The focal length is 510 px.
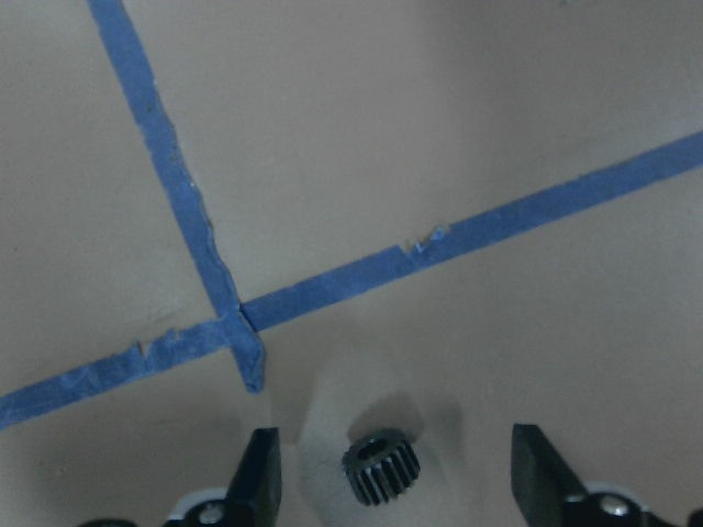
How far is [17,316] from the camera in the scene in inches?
6.12

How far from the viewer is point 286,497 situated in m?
0.17

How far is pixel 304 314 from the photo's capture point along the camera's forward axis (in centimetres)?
15.7

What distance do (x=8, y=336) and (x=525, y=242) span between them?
0.530 feet

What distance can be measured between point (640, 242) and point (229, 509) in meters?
0.14

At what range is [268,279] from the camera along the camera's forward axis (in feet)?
0.51

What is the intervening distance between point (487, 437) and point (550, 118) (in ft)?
0.33

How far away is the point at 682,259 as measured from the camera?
6.20 inches

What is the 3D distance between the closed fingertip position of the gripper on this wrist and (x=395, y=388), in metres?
0.02

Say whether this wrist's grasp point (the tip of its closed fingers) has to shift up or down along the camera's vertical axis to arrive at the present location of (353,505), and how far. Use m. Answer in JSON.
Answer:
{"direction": "down", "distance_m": 0.021}

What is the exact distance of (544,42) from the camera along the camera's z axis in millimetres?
149

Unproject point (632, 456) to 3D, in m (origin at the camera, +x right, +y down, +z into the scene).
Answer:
(0.090, 0.062, 0.165)

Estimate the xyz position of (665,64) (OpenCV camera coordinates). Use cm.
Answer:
(9.2, -6.0, 15.0)

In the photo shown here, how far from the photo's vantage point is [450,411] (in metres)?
0.16

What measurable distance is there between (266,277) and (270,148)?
0.04 meters

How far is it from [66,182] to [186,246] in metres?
0.04

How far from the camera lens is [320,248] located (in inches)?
6.09

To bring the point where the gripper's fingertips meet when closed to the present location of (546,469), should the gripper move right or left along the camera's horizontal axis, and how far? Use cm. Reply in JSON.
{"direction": "right", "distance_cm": 3.4}

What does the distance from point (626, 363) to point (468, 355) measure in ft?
0.17

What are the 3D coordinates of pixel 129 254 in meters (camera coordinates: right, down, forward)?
(-0.068, -0.003, 0.154)

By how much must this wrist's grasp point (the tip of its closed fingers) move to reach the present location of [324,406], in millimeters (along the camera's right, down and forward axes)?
(-22, -13, 1)

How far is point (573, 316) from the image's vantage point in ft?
0.52
